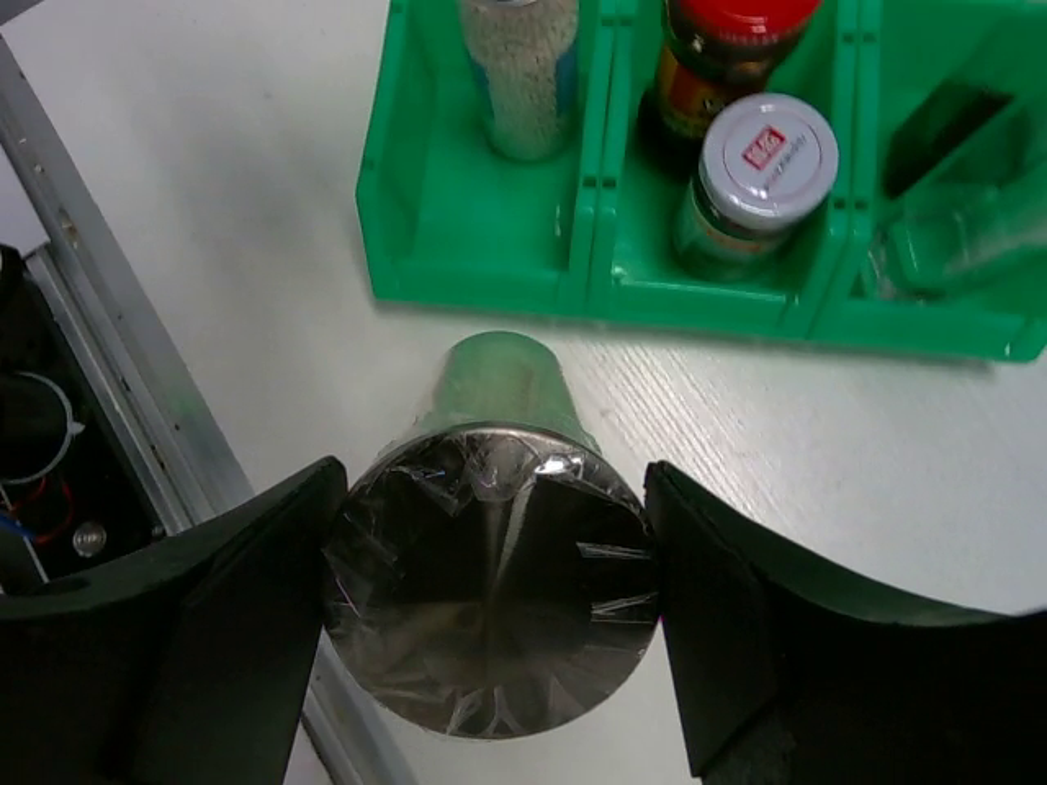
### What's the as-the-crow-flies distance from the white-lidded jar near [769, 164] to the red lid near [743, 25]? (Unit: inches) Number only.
2.3

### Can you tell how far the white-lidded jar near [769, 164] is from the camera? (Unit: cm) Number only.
28.8

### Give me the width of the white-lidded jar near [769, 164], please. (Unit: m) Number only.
0.054

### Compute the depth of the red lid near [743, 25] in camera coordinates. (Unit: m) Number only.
0.257

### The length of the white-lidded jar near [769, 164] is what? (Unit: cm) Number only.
9.5

